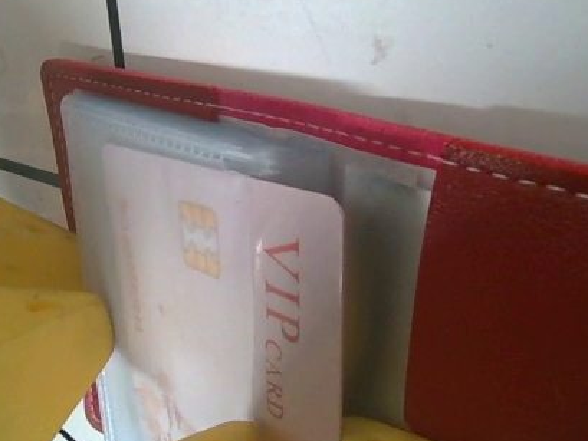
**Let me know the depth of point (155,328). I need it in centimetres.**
10.7 cm

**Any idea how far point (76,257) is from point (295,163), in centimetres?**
7.8 cm

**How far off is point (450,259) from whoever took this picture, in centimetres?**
6.9 cm

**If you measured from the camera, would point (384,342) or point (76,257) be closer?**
Point (384,342)

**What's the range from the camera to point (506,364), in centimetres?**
6.7 cm

